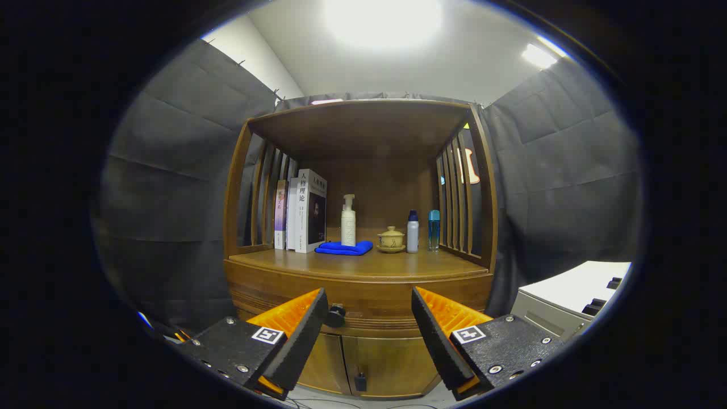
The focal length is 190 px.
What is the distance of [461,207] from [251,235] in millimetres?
544

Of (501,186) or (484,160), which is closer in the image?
(484,160)

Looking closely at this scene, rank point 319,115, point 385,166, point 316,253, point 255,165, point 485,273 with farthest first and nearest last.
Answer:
point 255,165
point 385,166
point 316,253
point 319,115
point 485,273

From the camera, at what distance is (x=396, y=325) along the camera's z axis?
25.4 cm

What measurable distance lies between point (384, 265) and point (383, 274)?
6.9 cm

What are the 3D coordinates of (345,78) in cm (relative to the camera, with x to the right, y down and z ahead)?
(-30.5, -201.7, 182.3)

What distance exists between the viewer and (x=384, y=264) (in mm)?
377

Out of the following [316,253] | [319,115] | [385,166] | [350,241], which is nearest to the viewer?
[319,115]

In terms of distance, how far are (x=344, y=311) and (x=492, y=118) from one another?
5.523ft

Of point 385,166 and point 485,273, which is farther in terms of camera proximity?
point 385,166

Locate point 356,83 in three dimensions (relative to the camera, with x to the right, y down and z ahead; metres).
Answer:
(-0.163, -1.937, 1.884)

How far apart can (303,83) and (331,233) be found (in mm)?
2617

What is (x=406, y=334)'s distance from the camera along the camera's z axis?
24.6cm

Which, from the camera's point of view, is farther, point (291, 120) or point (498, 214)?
point (498, 214)

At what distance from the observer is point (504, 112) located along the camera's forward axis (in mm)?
945

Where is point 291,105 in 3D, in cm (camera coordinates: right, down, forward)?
(-67.2, -105.9, 125.3)

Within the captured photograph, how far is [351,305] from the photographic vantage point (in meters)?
0.270

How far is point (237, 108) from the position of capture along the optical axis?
79.8cm

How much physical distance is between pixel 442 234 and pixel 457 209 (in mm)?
137

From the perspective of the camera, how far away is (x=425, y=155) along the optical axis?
2.014 feet

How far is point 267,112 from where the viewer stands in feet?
3.722

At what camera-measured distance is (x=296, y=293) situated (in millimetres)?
280

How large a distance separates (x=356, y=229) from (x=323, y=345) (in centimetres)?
46.5
